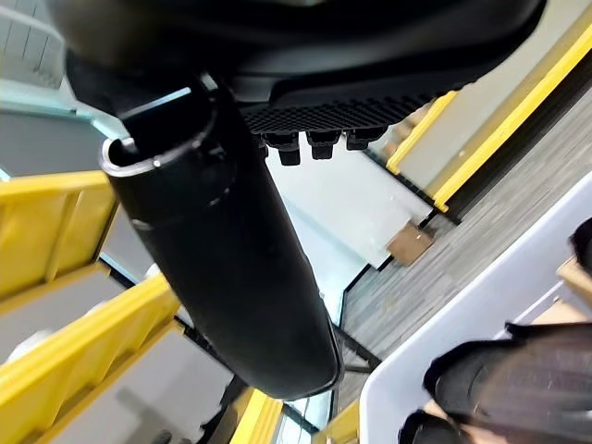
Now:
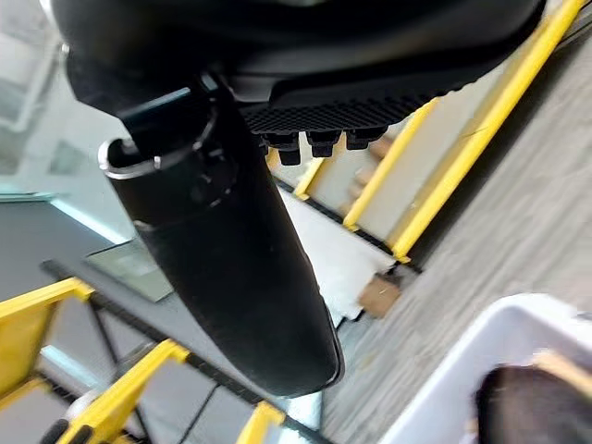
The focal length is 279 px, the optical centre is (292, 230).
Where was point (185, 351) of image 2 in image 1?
hidden
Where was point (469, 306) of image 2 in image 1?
hidden
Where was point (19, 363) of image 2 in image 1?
[89, 245]
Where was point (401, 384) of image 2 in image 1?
[428, 318]
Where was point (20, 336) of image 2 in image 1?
[94, 215]
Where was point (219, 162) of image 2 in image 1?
on the gripper
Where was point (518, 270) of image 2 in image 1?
hidden
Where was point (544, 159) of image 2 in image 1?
out of view
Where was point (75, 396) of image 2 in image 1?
[133, 285]
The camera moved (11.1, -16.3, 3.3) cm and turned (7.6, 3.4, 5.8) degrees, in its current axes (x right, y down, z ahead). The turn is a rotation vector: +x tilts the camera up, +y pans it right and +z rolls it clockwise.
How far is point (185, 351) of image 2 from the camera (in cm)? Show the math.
Same point in image 1: hidden, so can't triangulate
Estimated depth: about 90.7 cm
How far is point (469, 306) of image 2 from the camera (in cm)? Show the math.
Same point in image 1: hidden, so can't triangulate
Estimated depth: about 108.7 cm
